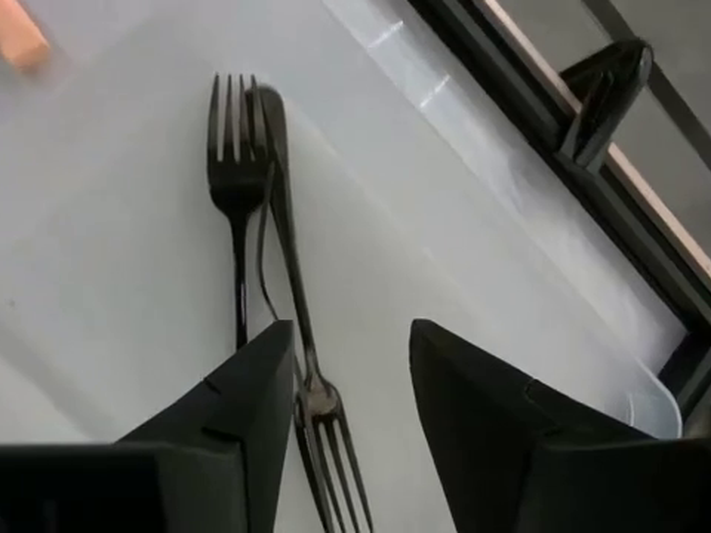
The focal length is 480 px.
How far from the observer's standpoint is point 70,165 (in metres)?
0.198

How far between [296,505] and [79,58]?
0.222 m

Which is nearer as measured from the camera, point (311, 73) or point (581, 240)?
point (311, 73)

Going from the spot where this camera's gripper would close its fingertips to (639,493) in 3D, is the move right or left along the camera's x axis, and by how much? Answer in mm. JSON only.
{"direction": "right", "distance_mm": 25}

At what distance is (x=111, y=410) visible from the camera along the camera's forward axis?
19.7cm

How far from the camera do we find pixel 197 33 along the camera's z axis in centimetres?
21.8

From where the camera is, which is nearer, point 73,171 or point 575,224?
point 73,171

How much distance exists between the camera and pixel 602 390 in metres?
0.266

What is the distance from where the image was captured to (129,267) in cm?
20.3

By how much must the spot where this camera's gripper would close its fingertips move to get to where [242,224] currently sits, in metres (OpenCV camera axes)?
(-0.054, -0.037, 0.105)

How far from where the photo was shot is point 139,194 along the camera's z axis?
20.6 centimetres

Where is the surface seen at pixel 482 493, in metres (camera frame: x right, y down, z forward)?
(0.020, 0.036, 0.077)

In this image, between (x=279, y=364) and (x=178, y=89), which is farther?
(x=178, y=89)

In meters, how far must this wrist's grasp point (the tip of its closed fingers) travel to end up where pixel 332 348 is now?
0.120

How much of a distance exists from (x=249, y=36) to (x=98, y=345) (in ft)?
0.517

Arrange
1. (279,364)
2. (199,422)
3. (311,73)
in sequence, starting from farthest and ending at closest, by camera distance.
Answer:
(311,73)
(279,364)
(199,422)

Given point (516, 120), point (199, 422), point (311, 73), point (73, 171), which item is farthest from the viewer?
point (516, 120)

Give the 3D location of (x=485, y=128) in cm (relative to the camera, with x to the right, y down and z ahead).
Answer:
(6.7, -7.3, 25.8)

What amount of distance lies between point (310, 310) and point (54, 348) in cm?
11.1

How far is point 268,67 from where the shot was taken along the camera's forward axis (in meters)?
0.226

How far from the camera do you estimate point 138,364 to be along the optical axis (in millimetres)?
201

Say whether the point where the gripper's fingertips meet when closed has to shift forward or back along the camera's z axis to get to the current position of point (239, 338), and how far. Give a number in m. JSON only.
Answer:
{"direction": "forward", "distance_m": 0.104}

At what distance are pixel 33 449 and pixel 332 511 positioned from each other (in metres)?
0.215

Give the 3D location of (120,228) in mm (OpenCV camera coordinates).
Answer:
(-103, -16, 203)

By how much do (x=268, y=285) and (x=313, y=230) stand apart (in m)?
0.033

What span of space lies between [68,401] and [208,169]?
11.5cm

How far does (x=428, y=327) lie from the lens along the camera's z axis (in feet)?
0.343
